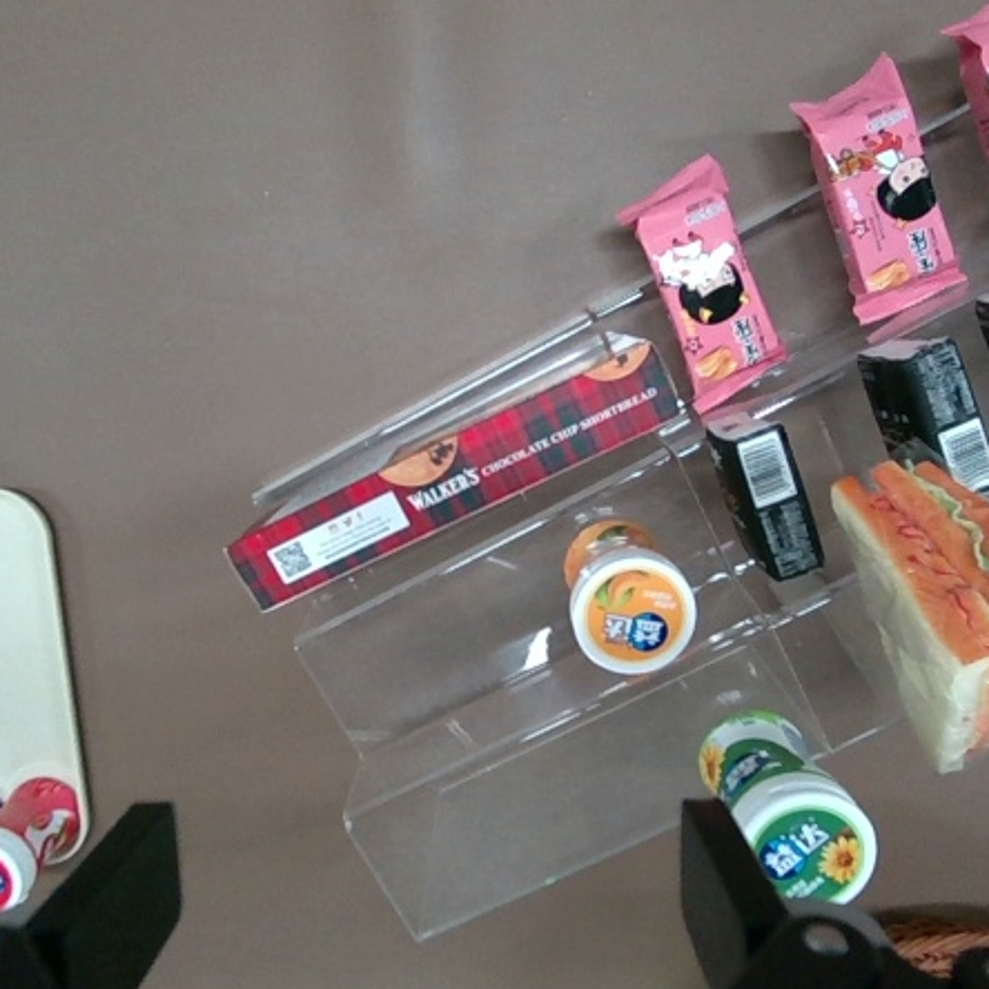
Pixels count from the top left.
Q: what's the forward distance to the sandwich at <983, 633> from the fingertips along the approach axis
In centimetres, please. Tell me briefly.
A: 14.7cm in the pointing direction.
Q: how far left or right do the fingers have to go to be in line with the sandwich at <983, 633>
In centimetres, please. Tell me briefly.
A: Roughly 18.3cm right for the sandwich at <983, 633>.
